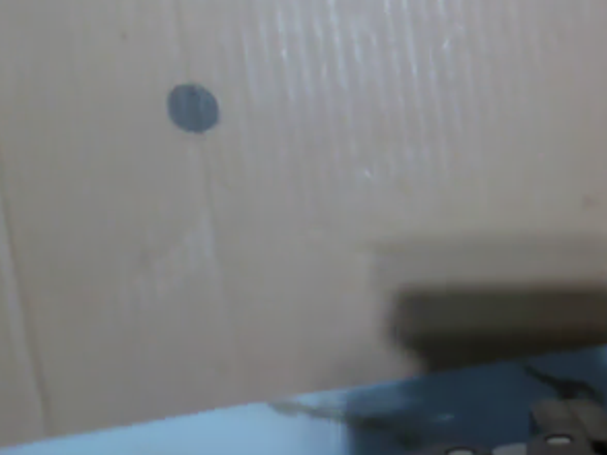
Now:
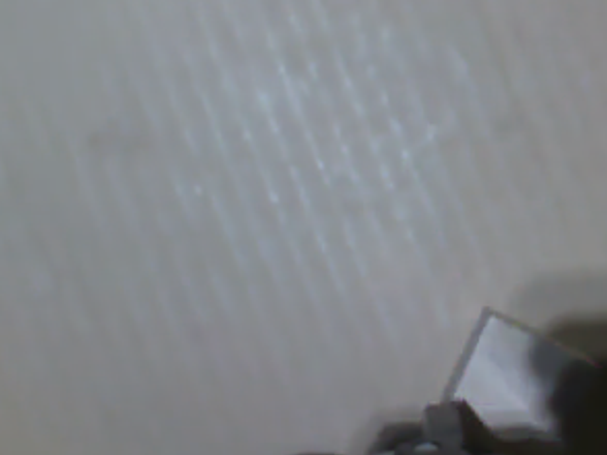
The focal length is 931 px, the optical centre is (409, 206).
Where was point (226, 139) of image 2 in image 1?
out of view
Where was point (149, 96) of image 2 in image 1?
out of view
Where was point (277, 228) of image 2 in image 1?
[511, 32]
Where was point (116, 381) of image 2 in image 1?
[389, 102]
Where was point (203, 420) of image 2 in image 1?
[437, 139]
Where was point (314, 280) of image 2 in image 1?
[526, 70]
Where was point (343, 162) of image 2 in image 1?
[563, 1]
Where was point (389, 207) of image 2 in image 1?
[583, 37]
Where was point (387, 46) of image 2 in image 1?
out of view
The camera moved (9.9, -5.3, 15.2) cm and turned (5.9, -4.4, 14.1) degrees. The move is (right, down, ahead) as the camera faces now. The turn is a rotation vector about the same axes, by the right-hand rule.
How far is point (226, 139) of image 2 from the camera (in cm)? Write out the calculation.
In image 1: out of view, so can't triangulate
Depth by eye ≈ 26.4 cm
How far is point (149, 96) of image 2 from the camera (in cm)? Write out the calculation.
In image 1: out of view, so can't triangulate
Depth by eye ≈ 26.5 cm
